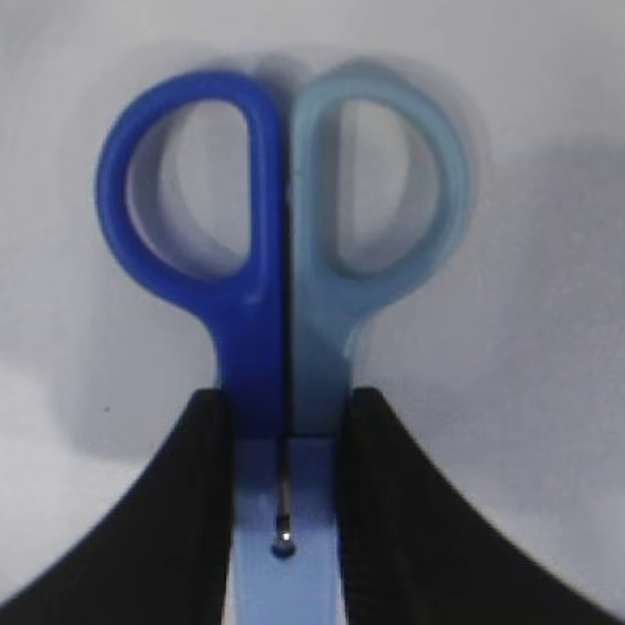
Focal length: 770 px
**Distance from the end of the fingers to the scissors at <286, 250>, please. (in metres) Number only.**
0.027

